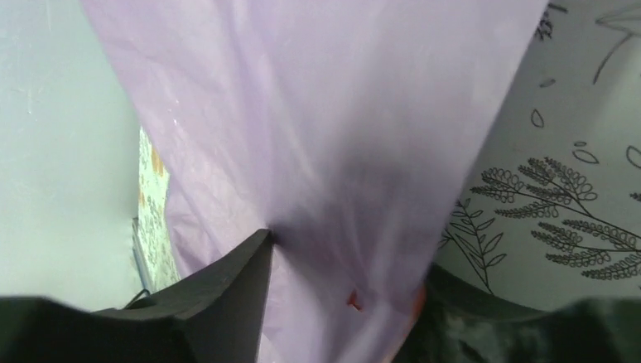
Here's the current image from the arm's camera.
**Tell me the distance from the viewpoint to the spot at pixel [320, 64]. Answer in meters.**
about 0.135 meters

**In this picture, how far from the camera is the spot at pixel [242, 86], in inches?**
about 6.4 inches

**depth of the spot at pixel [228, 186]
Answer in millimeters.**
about 173 millimeters

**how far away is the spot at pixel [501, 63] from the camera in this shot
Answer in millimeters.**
about 103 millimeters

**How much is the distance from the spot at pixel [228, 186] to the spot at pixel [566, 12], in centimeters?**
about 14.2 centimeters

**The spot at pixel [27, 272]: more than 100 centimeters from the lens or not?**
no

